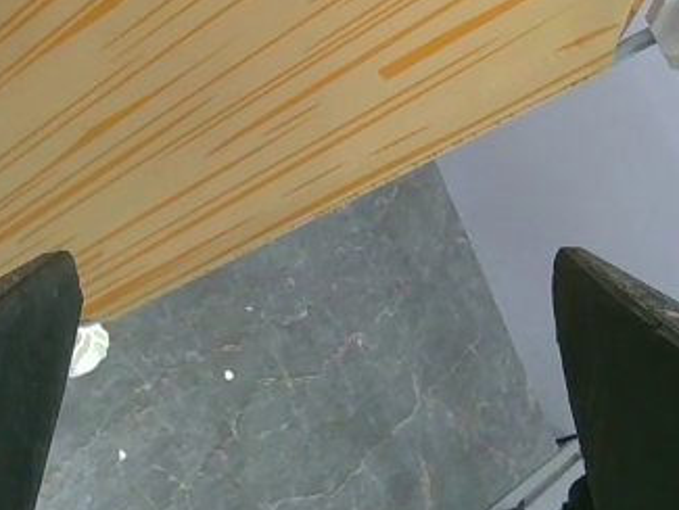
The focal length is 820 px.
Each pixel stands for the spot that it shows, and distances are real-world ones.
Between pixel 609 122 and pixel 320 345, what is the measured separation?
0.47 meters

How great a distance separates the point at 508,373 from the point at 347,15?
633mm

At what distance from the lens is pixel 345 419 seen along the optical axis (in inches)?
22.27

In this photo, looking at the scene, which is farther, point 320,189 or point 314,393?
point 314,393

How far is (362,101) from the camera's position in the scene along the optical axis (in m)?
0.28

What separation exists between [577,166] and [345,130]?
25.89 inches

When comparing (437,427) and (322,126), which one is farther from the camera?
(437,427)

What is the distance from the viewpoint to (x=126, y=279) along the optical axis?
355 mm

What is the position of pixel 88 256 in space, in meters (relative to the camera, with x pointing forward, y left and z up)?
(0.344, 0.106, 0.000)

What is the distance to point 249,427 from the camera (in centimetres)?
48.2

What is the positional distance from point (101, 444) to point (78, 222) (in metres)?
0.12

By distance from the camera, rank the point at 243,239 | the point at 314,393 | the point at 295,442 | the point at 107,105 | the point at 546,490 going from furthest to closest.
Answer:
the point at 546,490 > the point at 314,393 > the point at 295,442 > the point at 243,239 > the point at 107,105

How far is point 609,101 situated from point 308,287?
45.7 cm

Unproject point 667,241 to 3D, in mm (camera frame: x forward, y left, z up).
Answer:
(846, -337, 15)

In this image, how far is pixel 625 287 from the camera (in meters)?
0.12

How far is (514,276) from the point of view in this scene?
930 millimetres

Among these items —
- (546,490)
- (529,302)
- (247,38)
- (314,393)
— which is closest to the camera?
(247,38)

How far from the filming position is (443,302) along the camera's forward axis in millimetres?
774

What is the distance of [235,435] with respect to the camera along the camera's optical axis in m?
0.47

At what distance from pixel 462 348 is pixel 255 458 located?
0.34 metres

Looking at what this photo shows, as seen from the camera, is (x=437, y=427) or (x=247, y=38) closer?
(x=247, y=38)

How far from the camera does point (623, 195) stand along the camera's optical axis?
2.839 ft

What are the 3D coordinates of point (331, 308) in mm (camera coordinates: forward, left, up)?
(607, 6, -38)
